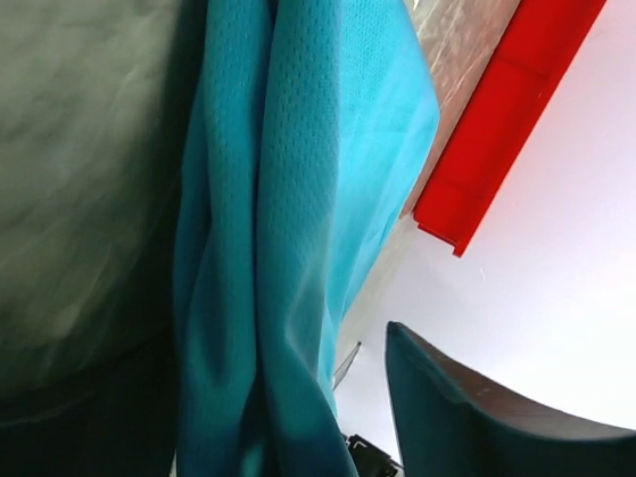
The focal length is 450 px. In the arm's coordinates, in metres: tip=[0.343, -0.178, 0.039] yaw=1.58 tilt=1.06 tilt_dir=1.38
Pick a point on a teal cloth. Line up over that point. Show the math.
Teal cloth: pixel (316, 113)
Where the gripper would land: (216, 288)
Offset right in the picture ≈ 0.015 m
Offset up in the picture ≈ 0.078 m
Picture right, in the arm's axes = (cos(yaw), sin(yaw)) = (cos(1.58), sin(1.58)) = (-0.009, 1.000)
Picture up, in the arm's axes = (-sin(yaw), cos(yaw)) = (-1.000, -0.009)
Move = offset right · picture right + offset up · picture up = 0.015 · (-0.009, 1.000) + 0.078 · (-1.000, -0.009) = (-0.078, 0.014) m
Goal = tip + move = (0.343, -0.178) + (-0.078, 0.014) = (0.265, -0.164) m
Distance to move = √((-0.078)² + 0.014²) = 0.079 m
Lined up already (within 0.02 m)? 0.079 ≥ 0.02, so no
